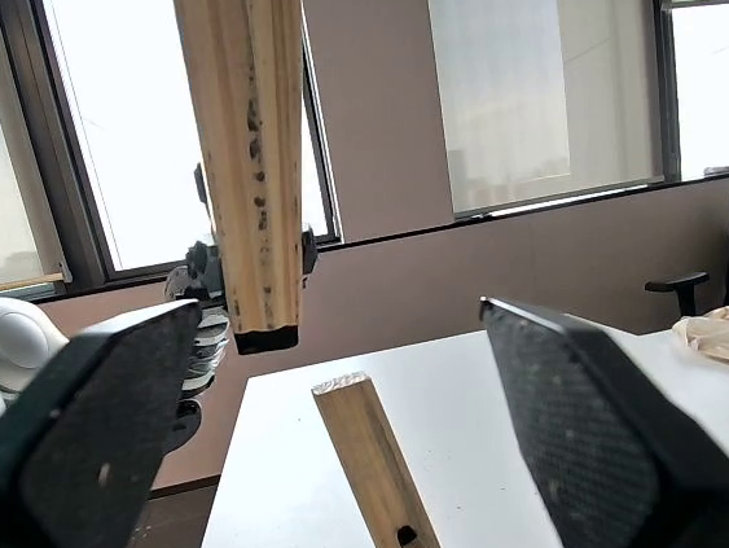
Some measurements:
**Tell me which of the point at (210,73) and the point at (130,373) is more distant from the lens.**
Between the point at (210,73) and the point at (130,373), the one lying at greater depth is the point at (210,73).

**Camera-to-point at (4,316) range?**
From the lens, the point at (4,316) is about 29.5cm away.

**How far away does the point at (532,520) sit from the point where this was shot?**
The range from the camera to the point at (532,520) is 37.2cm.

